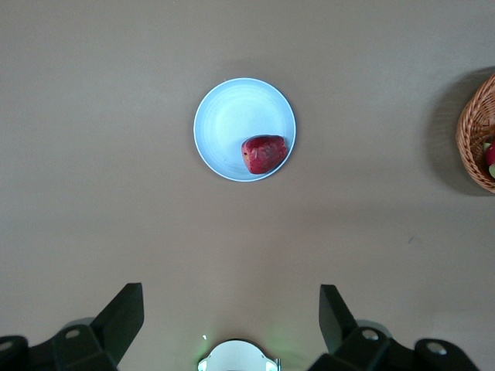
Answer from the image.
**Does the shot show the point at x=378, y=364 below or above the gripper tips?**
In the shot, the point at x=378, y=364 is below the gripper tips.

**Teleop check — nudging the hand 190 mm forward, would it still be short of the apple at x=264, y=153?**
yes

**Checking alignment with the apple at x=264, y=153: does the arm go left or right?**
Right, I think.

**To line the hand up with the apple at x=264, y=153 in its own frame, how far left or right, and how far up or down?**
The gripper should go 37 mm right and 93 mm up.

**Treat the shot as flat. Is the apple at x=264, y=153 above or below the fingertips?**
In the shot, the apple at x=264, y=153 is above the fingertips.

